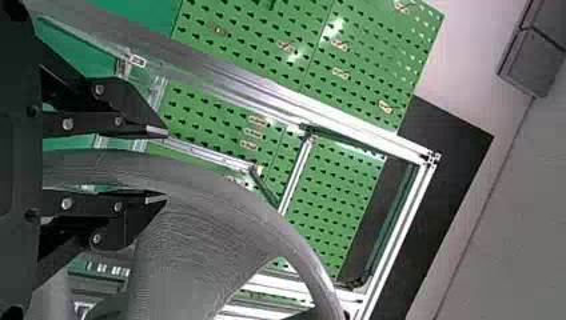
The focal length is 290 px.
pixel (526,167) range from camera: 1.56 m
farther from viewpoint pixel (379,104) vs pixel (232,18): pixel (379,104)
front-most of pixel (511,294), pixel (235,152): pixel (235,152)
pixel (502,98) rearward offset from pixel (378,256): 1.17 m
